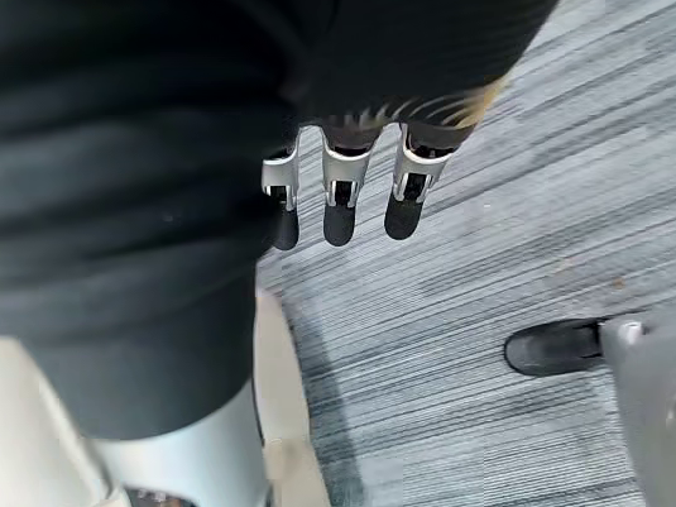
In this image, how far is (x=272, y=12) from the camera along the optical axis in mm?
50

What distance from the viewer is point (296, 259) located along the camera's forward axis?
0.716 meters

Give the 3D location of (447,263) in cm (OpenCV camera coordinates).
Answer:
(17.4, 1.7, 62.3)

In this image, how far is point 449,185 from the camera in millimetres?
647

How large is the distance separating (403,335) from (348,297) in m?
0.114

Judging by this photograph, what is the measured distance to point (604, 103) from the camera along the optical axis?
0.596 m

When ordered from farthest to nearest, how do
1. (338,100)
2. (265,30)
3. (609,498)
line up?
(609,498), (338,100), (265,30)

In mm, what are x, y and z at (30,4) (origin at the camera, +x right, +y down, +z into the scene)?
(-30, -24, 36)

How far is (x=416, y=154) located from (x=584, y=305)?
0.532 metres

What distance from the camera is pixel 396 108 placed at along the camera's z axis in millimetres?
83

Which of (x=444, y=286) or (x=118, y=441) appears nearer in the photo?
(x=118, y=441)

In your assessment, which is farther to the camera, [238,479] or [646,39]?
[646,39]

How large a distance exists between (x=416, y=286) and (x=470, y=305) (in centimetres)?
8.6

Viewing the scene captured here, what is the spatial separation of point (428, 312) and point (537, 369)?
164mm

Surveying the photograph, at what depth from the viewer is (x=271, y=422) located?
1.492 ft

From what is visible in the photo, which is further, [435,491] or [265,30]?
[435,491]

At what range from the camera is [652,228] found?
545mm

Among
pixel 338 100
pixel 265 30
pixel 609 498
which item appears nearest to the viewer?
pixel 265 30

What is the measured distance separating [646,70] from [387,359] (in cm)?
56.6

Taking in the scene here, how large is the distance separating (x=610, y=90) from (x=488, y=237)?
0.882ft

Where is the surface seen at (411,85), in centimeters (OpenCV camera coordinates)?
(1.4, -3.1, 7.5)

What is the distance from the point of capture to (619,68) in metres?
0.598

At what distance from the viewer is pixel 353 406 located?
0.625 meters
